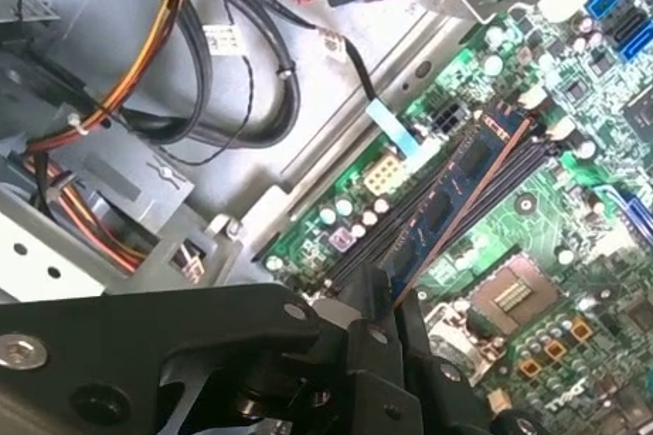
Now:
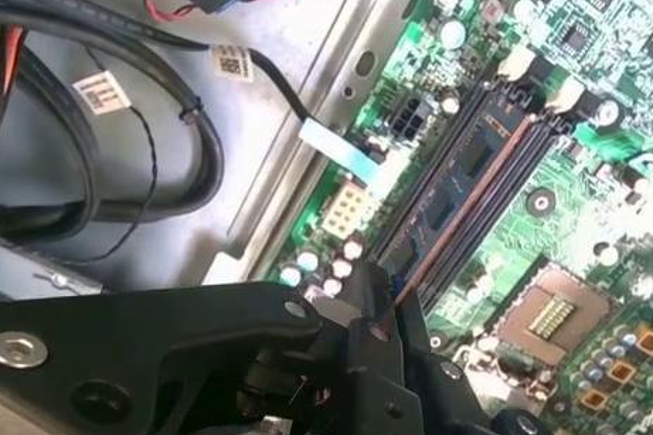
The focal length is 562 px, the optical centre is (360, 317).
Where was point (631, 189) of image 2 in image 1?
[591, 209]
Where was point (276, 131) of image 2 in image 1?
[343, 102]
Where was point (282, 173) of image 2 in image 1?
[339, 135]
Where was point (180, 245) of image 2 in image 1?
[240, 175]
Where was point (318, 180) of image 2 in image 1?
[366, 147]
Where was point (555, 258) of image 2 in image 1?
[526, 249]
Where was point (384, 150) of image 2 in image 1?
[424, 136]
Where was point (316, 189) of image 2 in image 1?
[363, 153]
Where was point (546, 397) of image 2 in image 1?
[494, 358]
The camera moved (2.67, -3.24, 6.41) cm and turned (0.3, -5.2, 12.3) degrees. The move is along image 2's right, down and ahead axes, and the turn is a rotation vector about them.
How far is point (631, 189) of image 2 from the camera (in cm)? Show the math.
Match in image 1: (591, 209)
Lens distortion: small
Corrected for the turn = (591, 209) rotated by (-0.3, 5.2, -12.3) degrees = (623, 154)
Shift in y = 154 - 189 = -35 px
Pixels from centre = 154 - 317 = -163 px
Depth = (focal length * move down - pixels from centre * move ahead) / shift = (562 * (-3.24) - (-163) * 6.41) / (-35) = (-1820.88 - (-1044.83)) / (-35) = -776.05 / (-35) = 22.2 cm
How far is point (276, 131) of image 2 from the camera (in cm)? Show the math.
Match in image 1: (343, 102)
Lens distortion: small
Corrected for the turn = (343, 102) rotated by (-0.3, 5.2, -12.3) degrees = (349, 109)
Shift in x = 349 - 276 = 73 px
Pixels from centre = 349 - 360 = -11 px
Depth = (focal length * move right - pixels from centre * move ahead) / shift = (562 * 2.67 - (-11) * 6.41) / 73 = (1500.54 - (-70.51)) / 73 = 1571.05 / 73 = 21.5 cm
